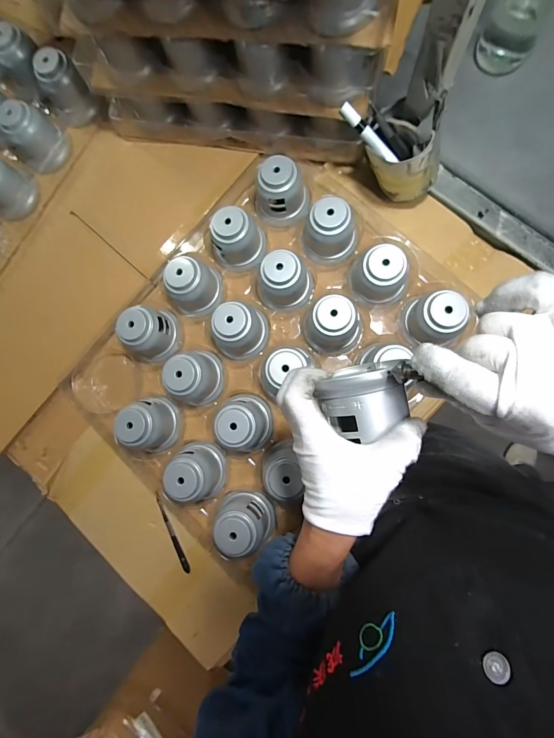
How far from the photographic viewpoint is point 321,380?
0.884ft

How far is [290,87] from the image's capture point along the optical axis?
49.9cm

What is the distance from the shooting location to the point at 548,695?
0.496ft

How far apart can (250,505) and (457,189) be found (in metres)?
0.595

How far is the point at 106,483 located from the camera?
1.900 ft

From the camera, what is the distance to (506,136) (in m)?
0.554

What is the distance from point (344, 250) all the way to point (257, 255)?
14.2 centimetres

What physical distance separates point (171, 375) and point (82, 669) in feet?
5.047

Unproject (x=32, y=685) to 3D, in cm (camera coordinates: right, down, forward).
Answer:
(-93.9, 121.6, 130.9)

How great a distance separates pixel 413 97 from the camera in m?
0.442

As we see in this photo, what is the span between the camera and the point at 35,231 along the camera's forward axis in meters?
0.638

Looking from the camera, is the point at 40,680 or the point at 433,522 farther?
the point at 40,680

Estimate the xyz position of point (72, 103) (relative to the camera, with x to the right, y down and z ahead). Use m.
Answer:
(-0.364, -0.473, 0.607)

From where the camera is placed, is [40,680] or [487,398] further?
[40,680]

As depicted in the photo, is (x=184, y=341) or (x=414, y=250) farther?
(x=184, y=341)

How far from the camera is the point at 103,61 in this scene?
1.727 feet

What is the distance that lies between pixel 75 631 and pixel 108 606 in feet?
0.480

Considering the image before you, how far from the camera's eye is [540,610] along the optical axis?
182 mm

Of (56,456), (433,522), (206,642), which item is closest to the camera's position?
(433,522)

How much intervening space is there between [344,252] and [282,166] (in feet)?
0.517

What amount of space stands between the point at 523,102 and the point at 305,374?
0.654m

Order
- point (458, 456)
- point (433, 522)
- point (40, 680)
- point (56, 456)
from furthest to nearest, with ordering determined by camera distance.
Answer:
point (40, 680), point (56, 456), point (458, 456), point (433, 522)

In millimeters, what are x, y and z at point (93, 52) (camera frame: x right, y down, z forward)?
(-277, -480, 516)
